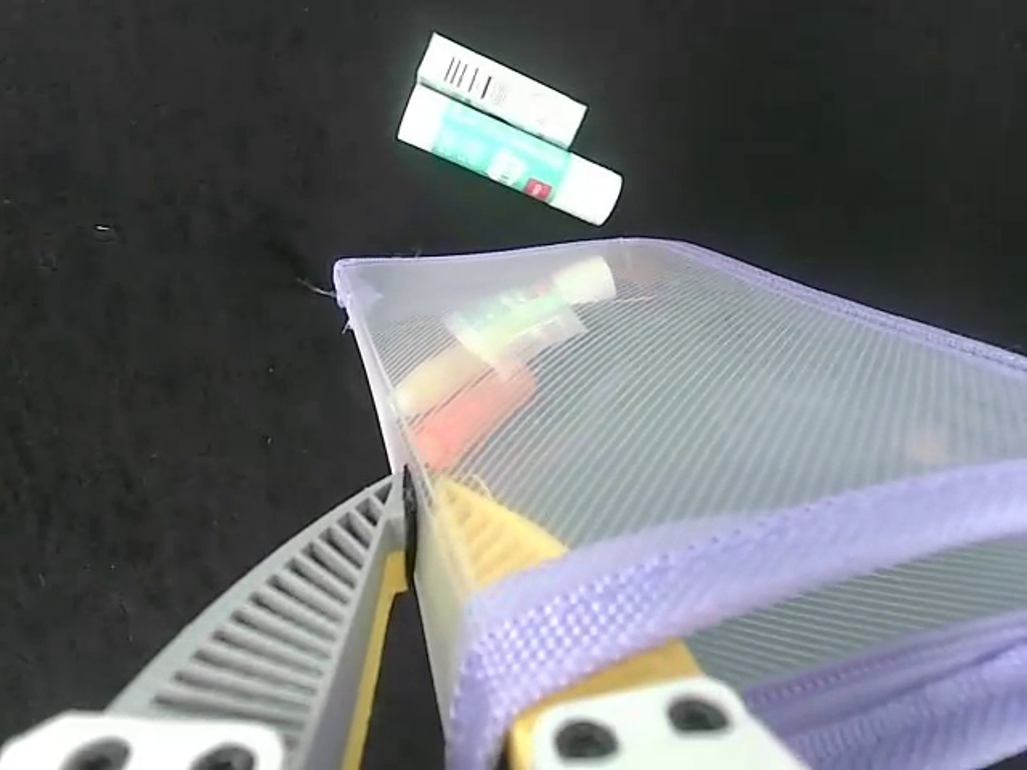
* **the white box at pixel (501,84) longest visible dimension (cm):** 6.5
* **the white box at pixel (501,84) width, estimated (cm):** 1.9
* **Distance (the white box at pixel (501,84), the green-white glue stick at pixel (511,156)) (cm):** 2.7
